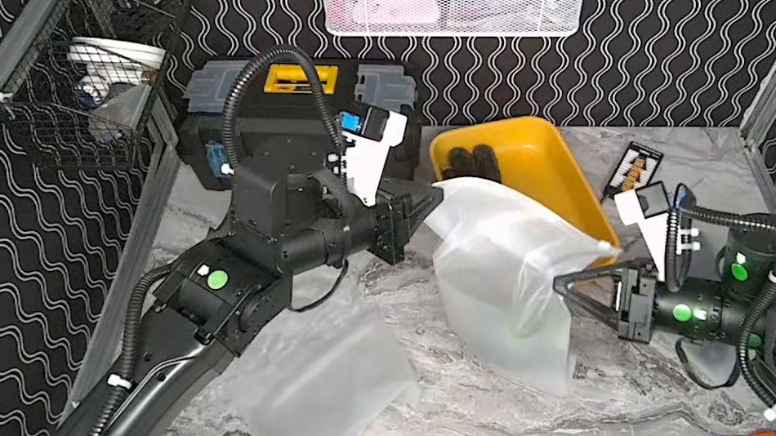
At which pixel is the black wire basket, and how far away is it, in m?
(88, 75), 0.883 m
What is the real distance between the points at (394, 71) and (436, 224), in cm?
46.6
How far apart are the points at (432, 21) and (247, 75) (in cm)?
52.8
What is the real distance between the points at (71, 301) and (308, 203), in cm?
64.6
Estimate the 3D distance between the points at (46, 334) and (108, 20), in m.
0.484
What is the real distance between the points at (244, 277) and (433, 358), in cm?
51.2
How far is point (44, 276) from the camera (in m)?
0.862
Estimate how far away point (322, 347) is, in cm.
93.8
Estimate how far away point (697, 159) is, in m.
1.192
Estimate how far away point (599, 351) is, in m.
0.940
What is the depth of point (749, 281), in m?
0.501
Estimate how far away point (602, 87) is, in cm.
119.3
